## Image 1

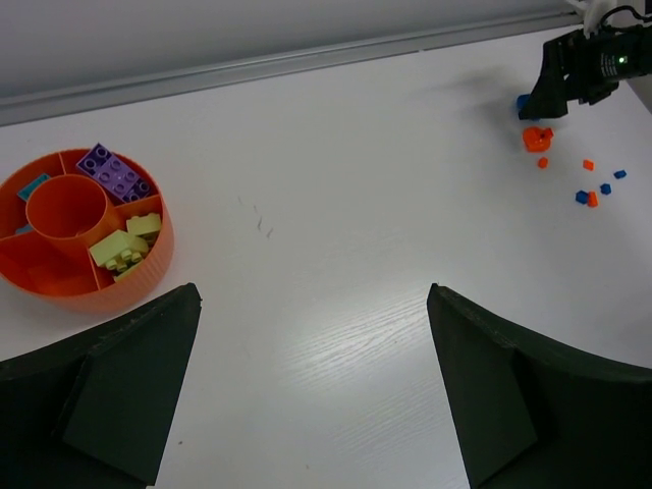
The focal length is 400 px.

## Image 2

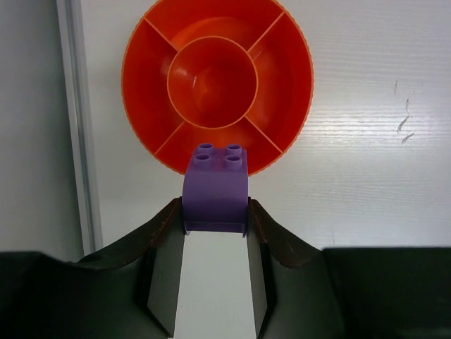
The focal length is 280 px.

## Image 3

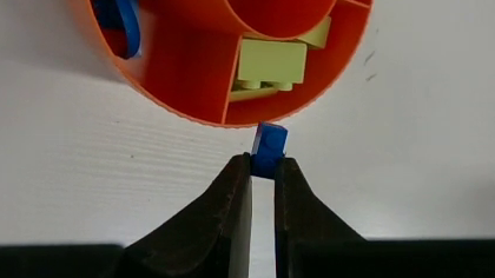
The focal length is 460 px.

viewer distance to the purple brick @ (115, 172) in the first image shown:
15.0 in.
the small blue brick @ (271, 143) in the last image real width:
0.4 in.
